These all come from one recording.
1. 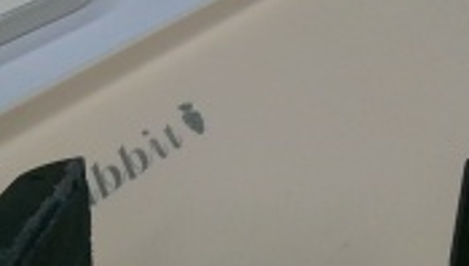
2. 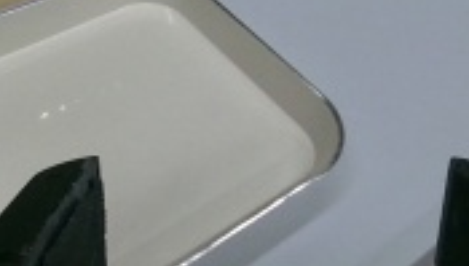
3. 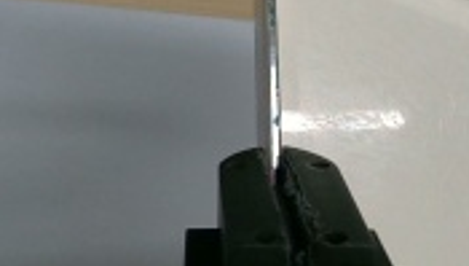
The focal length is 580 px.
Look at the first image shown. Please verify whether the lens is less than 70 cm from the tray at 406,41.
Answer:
yes
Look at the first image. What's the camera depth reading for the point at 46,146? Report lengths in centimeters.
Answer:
Measured from the camera, the point at 46,146 is 24.3 cm away.
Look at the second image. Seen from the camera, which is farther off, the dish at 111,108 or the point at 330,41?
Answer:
For the dish at 111,108 versus the point at 330,41, the deeper object is the point at 330,41.
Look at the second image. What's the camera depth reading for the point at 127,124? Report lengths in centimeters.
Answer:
The camera is separated from the point at 127,124 by 26.6 cm.
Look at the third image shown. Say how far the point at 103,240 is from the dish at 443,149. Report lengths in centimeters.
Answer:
The point at 103,240 and the dish at 443,149 sit about 13.3 cm from each other.
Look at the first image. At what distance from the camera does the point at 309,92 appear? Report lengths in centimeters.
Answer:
The z-distance from the camera to the point at 309,92 is 27.4 cm.
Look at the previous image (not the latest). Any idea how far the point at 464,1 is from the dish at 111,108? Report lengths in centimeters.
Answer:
The distance from the point at 464,1 to the dish at 111,108 is 22.0 cm.
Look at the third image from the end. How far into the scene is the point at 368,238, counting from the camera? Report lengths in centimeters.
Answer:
By my estimate, the point at 368,238 is 21.4 cm from the camera.
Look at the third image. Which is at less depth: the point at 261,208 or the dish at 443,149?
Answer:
The nearer to the camera, of the point at 261,208 and the dish at 443,149, is the point at 261,208.
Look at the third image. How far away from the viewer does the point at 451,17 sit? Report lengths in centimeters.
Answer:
From the lens, the point at 451,17 is about 22.1 cm away.
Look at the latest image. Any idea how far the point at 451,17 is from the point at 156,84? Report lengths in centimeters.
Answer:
Straight-line distance, the point at 451,17 to the point at 156,84: 13.7 cm.
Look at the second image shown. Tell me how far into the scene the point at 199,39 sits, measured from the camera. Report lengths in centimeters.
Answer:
The point at 199,39 appears at a camera distance of 30.4 cm.
